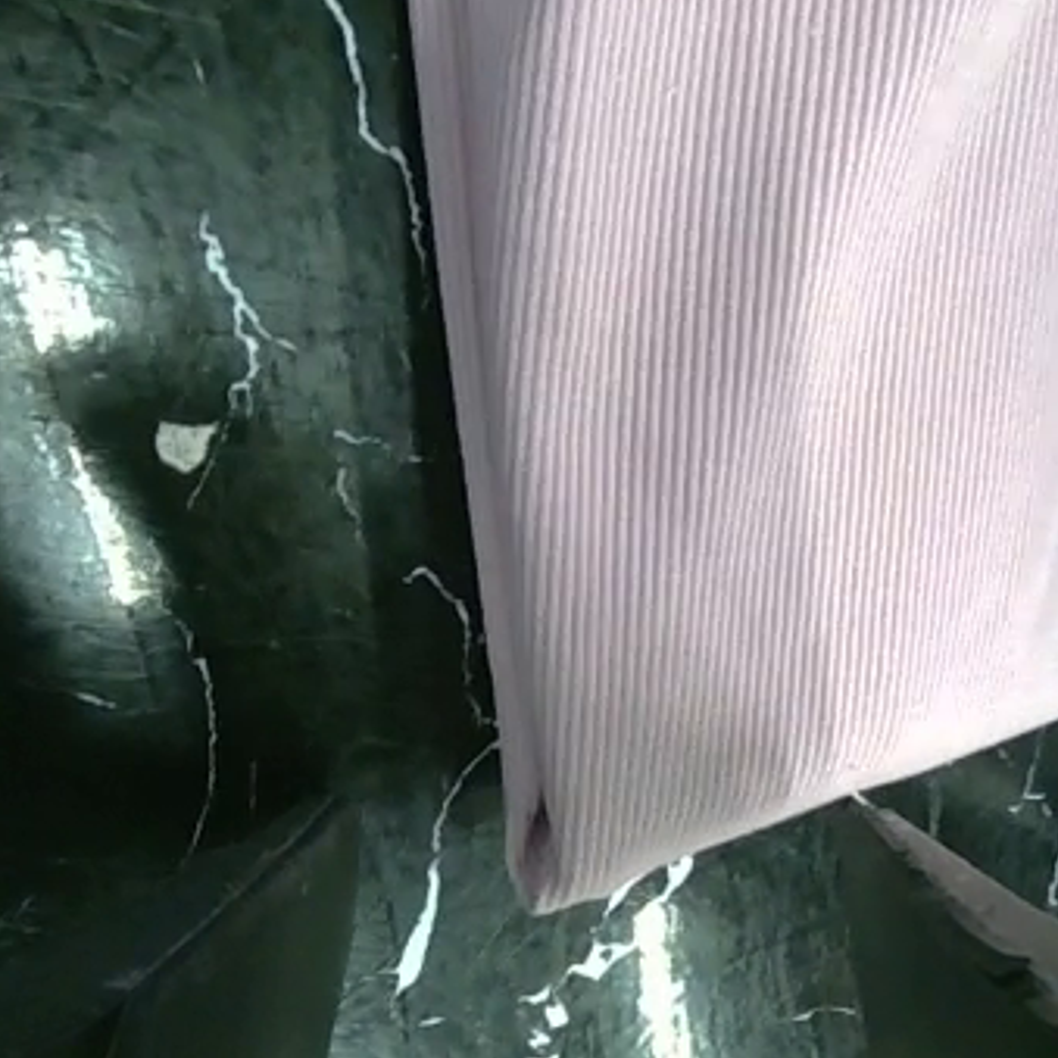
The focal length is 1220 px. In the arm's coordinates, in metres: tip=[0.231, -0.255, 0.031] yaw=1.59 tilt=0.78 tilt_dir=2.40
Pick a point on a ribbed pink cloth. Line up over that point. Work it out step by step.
Ribbed pink cloth: pixel (869, 248)
Where the gripper would land: (594, 838)
Offset right in the picture ≈ 0.031 m
Offset up in the picture ≈ 0.068 m
Picture right, in the arm's axes = (cos(yaw), sin(yaw)) = (cos(1.59), sin(1.59)) = (-0.019, 1.000)
Picture up, in the arm's axes = (-sin(yaw), cos(yaw)) = (-1.000, -0.019)
Move = offset right * picture right + offset up * picture up = 0.031 * (-0.019, 1.000) + 0.068 * (-1.000, -0.019) = (-0.069, 0.030) m
Target = tip + move = (0.231, -0.255) + (-0.069, 0.030) = (0.162, -0.225) m
Distance to move = sqrt((-0.069)^2 + 0.030^2) = 0.075 m
Lined up to begin with (within 0.02 m)? 0.075 >= 0.02, so no
